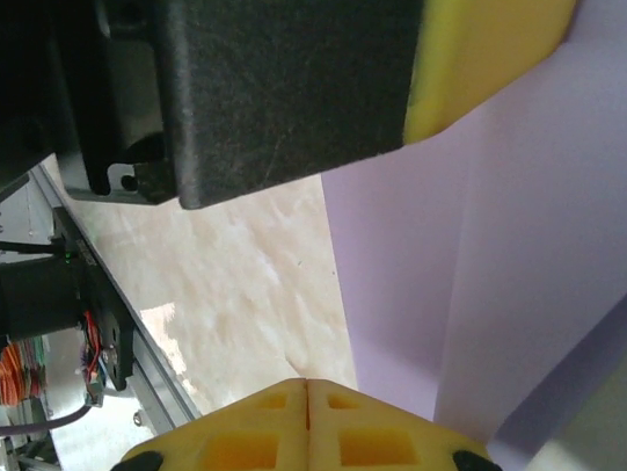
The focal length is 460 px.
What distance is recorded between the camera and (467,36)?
0.058m

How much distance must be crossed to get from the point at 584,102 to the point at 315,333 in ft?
0.330

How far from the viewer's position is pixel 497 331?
0.324ft

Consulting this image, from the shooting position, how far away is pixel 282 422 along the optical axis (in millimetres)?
72

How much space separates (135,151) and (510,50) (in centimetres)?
6.1

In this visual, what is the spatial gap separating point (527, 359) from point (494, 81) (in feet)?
0.189

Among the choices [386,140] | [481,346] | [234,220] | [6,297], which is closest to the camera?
[386,140]

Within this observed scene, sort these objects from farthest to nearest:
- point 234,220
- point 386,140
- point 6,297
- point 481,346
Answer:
point 6,297
point 234,220
point 481,346
point 386,140

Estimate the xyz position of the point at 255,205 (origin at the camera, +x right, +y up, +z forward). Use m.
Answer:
(-0.021, 0.011, 0.166)

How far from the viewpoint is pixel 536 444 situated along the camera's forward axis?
96 mm

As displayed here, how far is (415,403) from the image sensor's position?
4.74 inches

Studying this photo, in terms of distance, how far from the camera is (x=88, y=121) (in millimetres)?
69

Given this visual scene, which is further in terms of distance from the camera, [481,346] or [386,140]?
[481,346]

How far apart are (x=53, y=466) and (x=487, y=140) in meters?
3.674

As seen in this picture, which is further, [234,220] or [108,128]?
[234,220]

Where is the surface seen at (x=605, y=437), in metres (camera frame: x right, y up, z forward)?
(0.054, -0.037, 0.085)

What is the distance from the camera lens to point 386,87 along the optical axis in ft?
0.197

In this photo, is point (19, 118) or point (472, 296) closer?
point (19, 118)

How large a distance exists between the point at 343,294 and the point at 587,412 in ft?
0.220

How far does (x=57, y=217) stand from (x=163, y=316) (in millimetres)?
234

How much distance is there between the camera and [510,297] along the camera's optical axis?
9.5 cm

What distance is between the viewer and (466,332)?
0.344 feet

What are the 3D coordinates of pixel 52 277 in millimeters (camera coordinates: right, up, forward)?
(-203, -33, 348)
